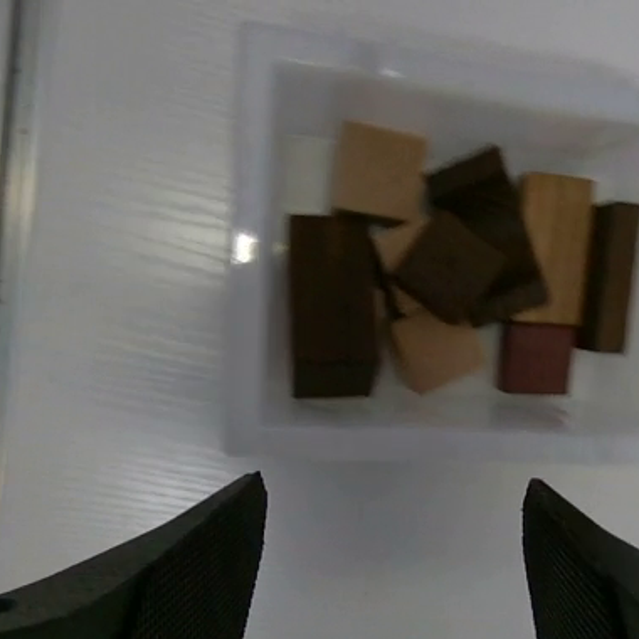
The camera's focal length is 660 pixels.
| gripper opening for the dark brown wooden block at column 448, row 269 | 3 centimeters. |
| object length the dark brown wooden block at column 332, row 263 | 7 centimeters. |
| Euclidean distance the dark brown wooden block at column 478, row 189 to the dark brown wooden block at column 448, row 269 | 3 centimeters. |
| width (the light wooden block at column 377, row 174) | 3 centimeters. |
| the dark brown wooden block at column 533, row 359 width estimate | 3 centimeters. |
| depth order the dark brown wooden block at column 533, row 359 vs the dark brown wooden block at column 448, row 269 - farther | The dark brown wooden block at column 533, row 359. |
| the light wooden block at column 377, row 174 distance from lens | 24 centimeters. |
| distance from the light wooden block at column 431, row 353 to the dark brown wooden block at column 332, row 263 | 5 centimeters. |
